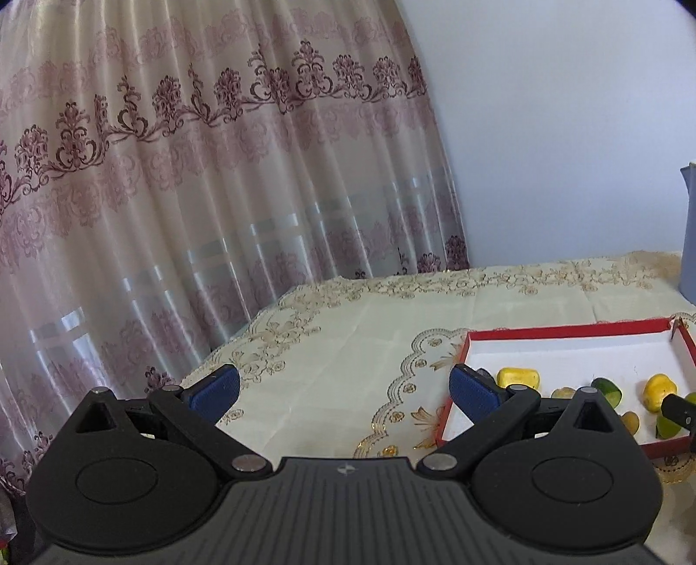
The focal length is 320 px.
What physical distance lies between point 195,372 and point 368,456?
413 mm

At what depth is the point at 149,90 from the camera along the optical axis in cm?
63.6

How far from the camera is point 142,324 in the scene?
29.90 inches

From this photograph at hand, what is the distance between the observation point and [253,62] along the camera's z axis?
29.53 inches

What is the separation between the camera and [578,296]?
1.484 ft

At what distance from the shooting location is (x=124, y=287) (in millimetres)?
706

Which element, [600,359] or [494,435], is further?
[600,359]

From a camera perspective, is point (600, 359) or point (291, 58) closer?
point (600, 359)

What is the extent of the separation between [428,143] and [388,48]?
44.7cm

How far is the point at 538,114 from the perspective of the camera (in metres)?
0.885

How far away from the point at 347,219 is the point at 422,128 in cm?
57.0

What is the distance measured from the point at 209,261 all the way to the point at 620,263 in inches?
38.74

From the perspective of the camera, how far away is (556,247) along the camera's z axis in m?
1.062

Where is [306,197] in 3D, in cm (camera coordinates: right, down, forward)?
(-12.3, -29.1, 100.1)

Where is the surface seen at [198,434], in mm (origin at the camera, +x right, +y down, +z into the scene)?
(-36, 36, 68)

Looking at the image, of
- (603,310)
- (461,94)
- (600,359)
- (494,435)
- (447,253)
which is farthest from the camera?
(447,253)

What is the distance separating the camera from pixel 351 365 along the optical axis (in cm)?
48.5

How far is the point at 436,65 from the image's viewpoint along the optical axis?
1063 mm

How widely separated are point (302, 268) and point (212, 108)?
575mm

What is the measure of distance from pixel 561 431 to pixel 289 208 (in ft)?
3.081

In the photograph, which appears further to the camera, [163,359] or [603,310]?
[163,359]

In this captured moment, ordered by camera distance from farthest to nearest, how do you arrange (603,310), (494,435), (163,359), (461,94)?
(461,94) → (163,359) → (603,310) → (494,435)

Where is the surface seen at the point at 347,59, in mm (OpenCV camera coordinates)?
(7, -821, 953)
